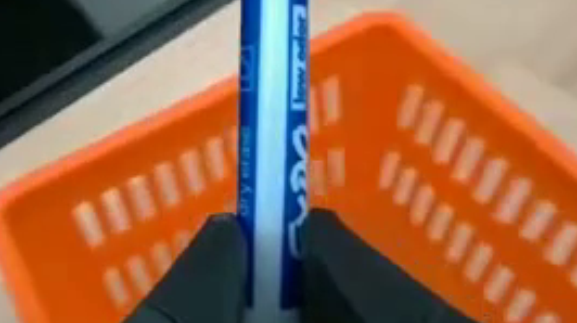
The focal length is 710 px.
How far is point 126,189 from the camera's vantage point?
0.171 m

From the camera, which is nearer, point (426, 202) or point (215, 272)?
point (215, 272)

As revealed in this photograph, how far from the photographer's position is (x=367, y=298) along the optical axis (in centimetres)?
7.8

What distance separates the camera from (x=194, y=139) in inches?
6.88

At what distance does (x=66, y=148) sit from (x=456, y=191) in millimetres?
129

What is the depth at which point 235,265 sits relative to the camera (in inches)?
3.34

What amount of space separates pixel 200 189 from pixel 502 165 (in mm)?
73

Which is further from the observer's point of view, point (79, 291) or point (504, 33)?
point (504, 33)

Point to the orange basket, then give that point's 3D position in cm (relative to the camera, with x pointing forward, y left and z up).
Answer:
[515, 248], at (17.8, -5.3, -2.0)

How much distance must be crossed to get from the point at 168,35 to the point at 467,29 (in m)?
0.112

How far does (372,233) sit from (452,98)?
0.050 m

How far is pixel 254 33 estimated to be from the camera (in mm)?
101

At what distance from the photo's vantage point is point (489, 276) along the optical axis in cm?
18.8

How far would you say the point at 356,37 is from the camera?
0.188 m

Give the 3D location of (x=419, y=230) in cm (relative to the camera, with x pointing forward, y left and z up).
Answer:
(20.2, -3.5, -1.9)

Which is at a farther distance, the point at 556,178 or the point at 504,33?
the point at 504,33

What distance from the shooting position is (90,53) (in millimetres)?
267

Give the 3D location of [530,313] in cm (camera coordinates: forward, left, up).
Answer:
(18.1, -5.7, -3.6)
